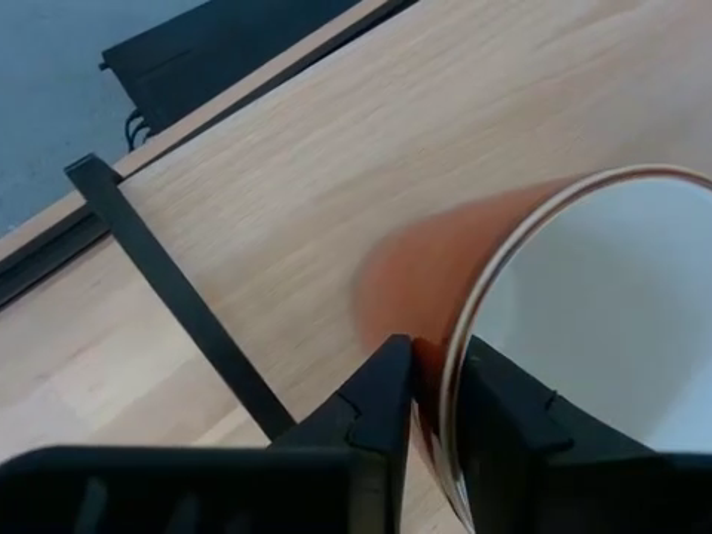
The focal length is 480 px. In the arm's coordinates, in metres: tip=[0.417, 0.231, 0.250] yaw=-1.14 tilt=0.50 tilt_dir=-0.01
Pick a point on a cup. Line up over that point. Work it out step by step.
Cup: pixel (677, 331)
Where the gripper would land: (356, 340)
Error right in the picture ≈ 0.062 m
Error up in the picture ≈ 0.005 m
Picture right, in the arm's axes = (cos(yaw), sin(yaw)) = (cos(-1.14), sin(-1.14)) = (0.418, -0.909)
Picture up, in the arm's axes = (-sin(yaw), cos(yaw)) = (0.909, 0.418)
Move = error right * picture right + error up * picture up = 0.062 * (0.418, -0.909) + 0.005 * (0.909, 0.418) = (0.030, -0.054) m
Target = tip + move = (0.417, 0.231) + (0.030, -0.054) = (0.447, 0.177) m
Distance to move = sqrt(0.030^2 + (-0.054)^2) = 0.062 m
Lined up to begin with (within 0.02 m)? 0.062 >= 0.02, so no
